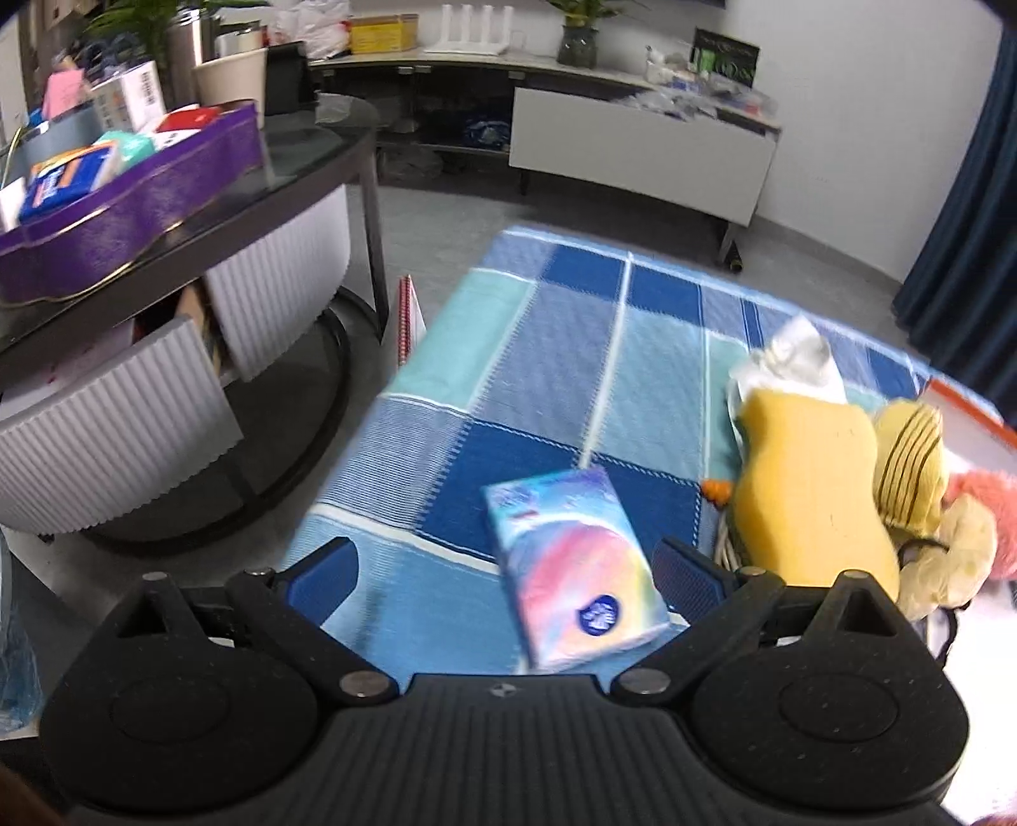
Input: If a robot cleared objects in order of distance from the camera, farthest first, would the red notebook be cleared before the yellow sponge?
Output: yes
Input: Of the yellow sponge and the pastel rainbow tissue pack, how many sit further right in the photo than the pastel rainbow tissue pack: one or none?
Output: one
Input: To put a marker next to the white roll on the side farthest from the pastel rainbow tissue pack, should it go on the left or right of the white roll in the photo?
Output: right
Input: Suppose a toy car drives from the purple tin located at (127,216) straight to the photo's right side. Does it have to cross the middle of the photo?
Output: yes
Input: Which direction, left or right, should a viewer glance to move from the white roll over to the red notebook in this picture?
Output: left
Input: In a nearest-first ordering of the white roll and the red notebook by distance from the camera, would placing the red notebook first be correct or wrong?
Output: wrong
